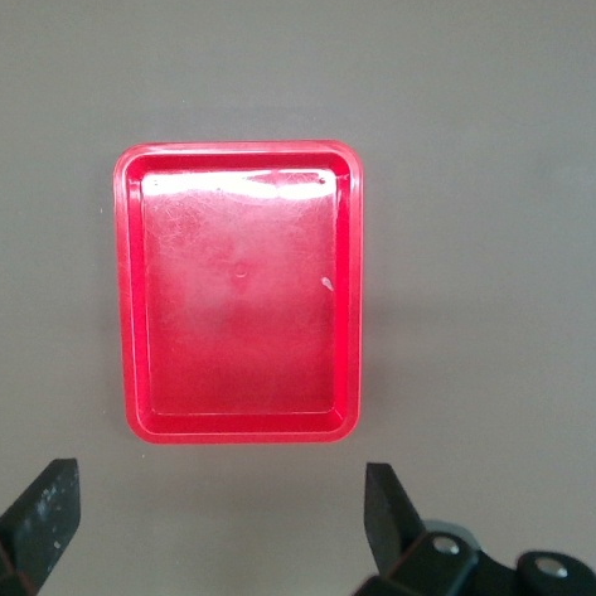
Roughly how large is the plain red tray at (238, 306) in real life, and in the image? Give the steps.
True size: about 33.2 cm
Edges: (238, 143), (238, 442)
Size in the image = 442 - 143 = 299 px
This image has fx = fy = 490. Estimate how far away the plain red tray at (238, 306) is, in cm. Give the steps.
Depth = focal length * true size / size in the image = 490 * 33.2 / 299 = 54.4 cm
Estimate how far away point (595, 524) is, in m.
0.60
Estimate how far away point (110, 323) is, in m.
0.57
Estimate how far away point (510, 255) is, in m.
0.56
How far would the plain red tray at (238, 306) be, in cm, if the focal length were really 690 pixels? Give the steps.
Depth = focal length * true size / size in the image = 690 * 33.2 / 299 = 76.6 cm
